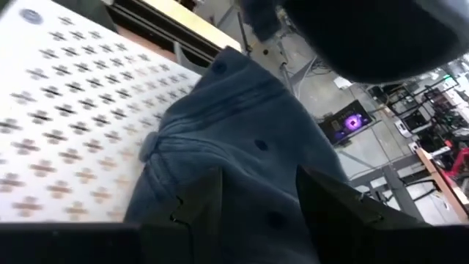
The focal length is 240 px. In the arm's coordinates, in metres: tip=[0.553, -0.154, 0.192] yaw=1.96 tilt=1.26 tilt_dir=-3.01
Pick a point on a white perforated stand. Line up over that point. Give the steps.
White perforated stand: pixel (90, 89)
Where the gripper would land: (251, 178)
Gap right in the picture ≈ -0.082 m
Gap up in the picture ≈ 0.045 m
Picture right, in the arm's axes = (cos(yaw), sin(yaw)) = (cos(1.96), sin(1.96)) = (-0.379, 0.925)
Picture up, in the arm's axes = (-sin(yaw), cos(yaw)) = (-0.925, -0.379)
Move = gap right × picture right + gap up × picture up = -0.082 × (-0.379, 0.925) + 0.045 × (-0.925, -0.379) = (-0.011, -0.093) m
Target = tip + move = (0.553, -0.154) + (-0.011, -0.093) = (0.542, -0.247) m
Distance to move = √((-0.011)² + (-0.093)²) = 0.094 m
Already lined up (within 0.02 m)? 0.094 ≥ 0.02, so no
